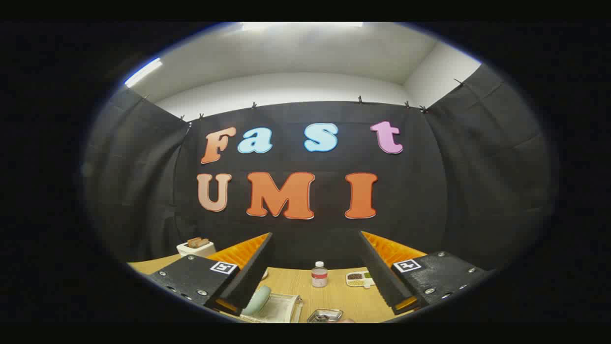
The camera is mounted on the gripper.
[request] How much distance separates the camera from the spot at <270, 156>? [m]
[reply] approx. 0.748 m
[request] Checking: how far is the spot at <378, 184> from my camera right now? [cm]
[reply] approx. 67.8 cm
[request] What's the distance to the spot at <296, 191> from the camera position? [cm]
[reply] approx. 70.5 cm
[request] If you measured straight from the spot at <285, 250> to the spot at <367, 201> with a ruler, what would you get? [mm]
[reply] approx. 511 mm
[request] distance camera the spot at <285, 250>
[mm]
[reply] approx. 657 mm
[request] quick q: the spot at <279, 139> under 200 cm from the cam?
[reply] yes
